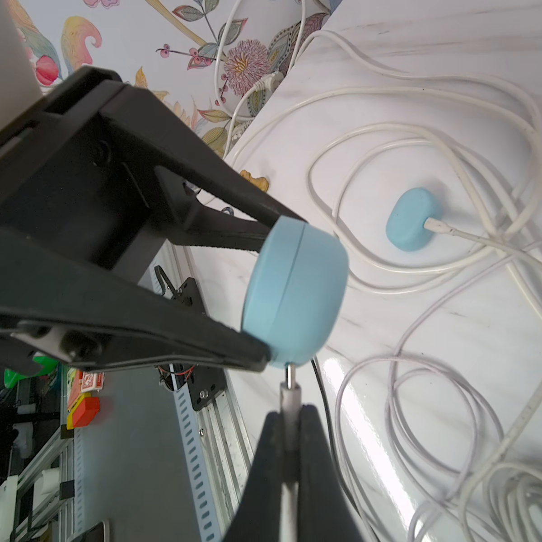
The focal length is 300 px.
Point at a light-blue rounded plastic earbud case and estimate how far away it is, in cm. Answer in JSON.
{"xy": [296, 286], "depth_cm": 8.1}
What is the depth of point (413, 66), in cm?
36.7
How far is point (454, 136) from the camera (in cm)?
31.3
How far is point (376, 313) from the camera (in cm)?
32.0
